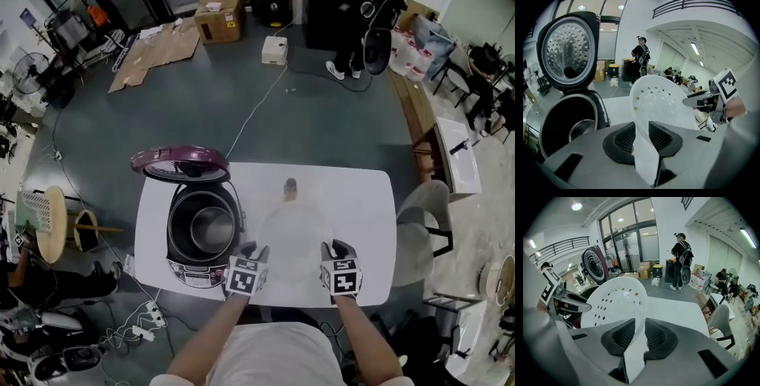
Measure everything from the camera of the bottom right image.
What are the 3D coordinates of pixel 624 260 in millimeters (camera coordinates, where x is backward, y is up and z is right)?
(-3161, 1869, -960)

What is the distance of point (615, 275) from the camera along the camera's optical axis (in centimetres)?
355.4

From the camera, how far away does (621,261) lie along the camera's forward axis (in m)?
3.273

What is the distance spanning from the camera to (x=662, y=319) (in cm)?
30.4

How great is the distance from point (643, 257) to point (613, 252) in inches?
82.20

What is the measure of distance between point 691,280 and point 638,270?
87.99 inches

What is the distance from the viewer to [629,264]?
10.602 ft

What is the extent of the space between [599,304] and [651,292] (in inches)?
64.27

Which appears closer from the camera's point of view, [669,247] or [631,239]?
[669,247]

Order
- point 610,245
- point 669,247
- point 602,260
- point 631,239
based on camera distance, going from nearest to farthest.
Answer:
point 602,260, point 669,247, point 631,239, point 610,245

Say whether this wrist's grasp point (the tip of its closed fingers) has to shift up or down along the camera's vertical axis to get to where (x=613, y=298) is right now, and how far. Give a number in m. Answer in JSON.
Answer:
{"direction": "up", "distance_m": 0.026}

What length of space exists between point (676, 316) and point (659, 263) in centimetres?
281.9

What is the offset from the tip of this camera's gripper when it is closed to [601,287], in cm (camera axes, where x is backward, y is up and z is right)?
(-5.9, 6.1, -12.1)

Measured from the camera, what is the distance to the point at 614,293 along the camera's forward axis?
176mm

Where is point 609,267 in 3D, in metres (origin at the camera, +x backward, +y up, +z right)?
(-3.300, 1.571, -2.099)

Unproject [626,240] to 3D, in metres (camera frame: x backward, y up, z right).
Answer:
(-2.434, 2.714, -0.769)

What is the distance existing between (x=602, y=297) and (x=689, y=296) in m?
2.036

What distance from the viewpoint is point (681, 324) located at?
252 mm

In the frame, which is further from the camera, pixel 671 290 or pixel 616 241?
pixel 616 241

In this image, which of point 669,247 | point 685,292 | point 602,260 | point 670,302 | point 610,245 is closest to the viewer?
point 602,260

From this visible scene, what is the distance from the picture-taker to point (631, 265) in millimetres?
3249

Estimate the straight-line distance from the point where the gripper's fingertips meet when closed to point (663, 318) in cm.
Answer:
27.7

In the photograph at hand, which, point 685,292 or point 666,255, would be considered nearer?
point 685,292

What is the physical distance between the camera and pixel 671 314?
32.1 cm

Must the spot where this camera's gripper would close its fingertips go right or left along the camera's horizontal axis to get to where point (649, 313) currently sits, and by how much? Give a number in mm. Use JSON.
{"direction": "right", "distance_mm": 68}

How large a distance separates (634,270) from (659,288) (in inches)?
88.69

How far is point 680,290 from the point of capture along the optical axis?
162.1 centimetres
